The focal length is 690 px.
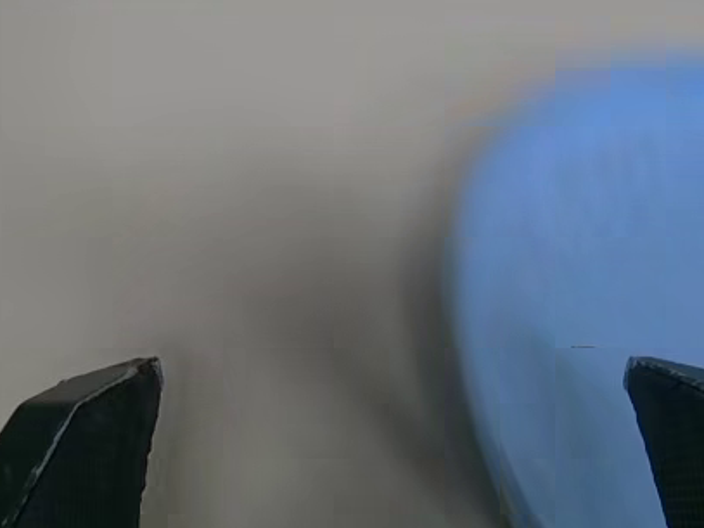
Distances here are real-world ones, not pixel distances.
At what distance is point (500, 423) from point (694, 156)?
0.109 m

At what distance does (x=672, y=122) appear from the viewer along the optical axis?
0.190 metres

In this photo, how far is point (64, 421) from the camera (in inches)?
2.75

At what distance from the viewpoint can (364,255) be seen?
0.150 metres

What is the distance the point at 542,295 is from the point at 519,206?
25mm

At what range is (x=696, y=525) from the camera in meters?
0.082

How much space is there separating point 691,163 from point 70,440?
0.565ft

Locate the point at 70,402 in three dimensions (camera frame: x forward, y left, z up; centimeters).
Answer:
(7.3, 3.1, -1.5)

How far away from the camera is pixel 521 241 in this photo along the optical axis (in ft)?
0.507

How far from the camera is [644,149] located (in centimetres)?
18.3

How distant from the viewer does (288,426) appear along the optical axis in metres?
0.120

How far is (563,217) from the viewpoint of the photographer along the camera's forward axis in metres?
0.163

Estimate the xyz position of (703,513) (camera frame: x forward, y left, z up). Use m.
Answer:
(0.081, -0.042, -0.030)

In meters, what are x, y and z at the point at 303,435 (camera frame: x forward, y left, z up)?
(0.119, 0.009, -0.030)

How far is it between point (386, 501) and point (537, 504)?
0.025 metres

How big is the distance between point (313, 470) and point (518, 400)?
39 millimetres

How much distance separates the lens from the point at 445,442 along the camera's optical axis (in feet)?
0.398
